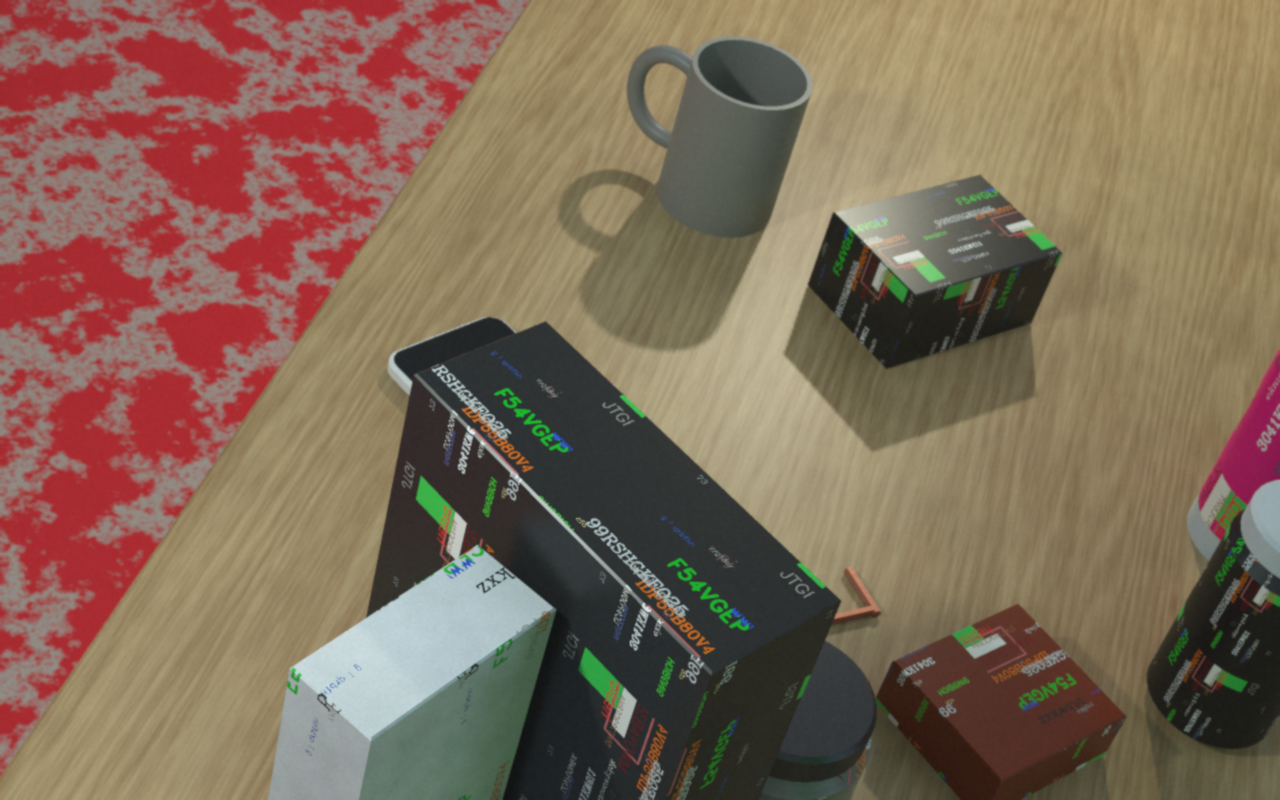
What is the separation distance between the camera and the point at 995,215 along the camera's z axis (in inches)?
45.62

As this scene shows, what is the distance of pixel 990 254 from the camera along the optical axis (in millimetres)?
1131

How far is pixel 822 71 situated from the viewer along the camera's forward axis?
4.344 ft

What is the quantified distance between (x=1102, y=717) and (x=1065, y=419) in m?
0.231

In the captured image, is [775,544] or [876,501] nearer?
[775,544]

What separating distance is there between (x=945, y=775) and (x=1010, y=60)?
23.73 inches

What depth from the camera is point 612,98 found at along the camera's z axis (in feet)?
4.114

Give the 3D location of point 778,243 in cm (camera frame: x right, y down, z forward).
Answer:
(7.7, -8.7, 118.6)

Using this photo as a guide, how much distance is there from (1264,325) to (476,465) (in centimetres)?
64.6

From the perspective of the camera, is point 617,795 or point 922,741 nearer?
point 617,795

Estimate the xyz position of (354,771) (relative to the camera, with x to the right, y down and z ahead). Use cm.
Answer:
(-9.0, 11.8, 68.0)

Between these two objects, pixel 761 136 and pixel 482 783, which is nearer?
pixel 482 783

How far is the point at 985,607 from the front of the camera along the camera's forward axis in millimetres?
1013

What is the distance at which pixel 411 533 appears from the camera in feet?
2.573

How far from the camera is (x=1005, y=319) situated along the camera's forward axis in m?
1.161

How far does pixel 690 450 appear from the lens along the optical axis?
3.440 ft

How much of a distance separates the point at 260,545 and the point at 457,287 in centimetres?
21.1

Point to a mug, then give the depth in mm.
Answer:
(723, 133), 1135 mm
